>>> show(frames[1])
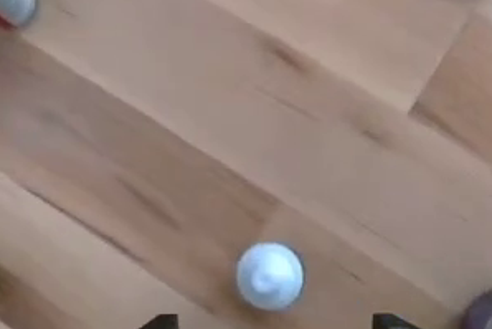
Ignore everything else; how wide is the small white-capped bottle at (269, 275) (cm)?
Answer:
1.8 cm.
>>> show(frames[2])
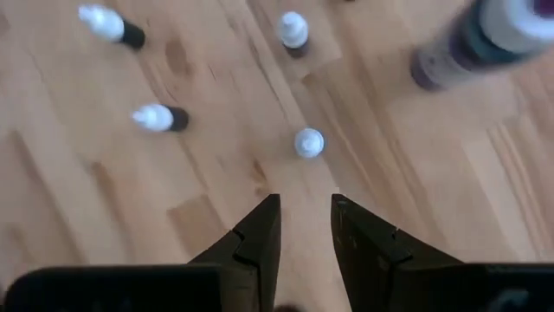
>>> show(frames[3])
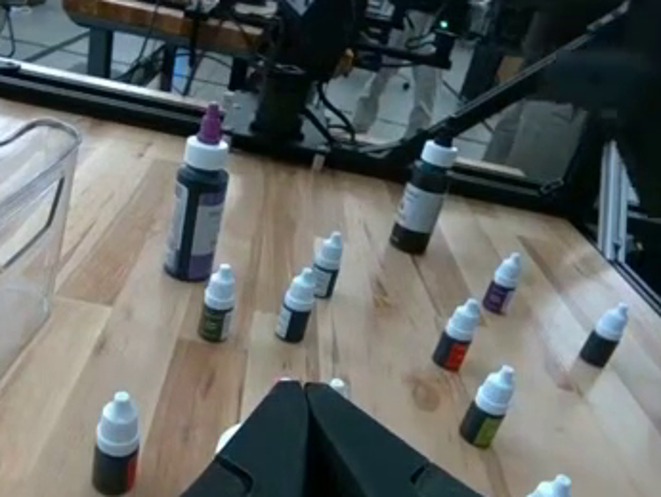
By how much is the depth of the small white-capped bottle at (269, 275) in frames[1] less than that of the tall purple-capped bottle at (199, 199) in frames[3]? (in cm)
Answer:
27.1 cm.
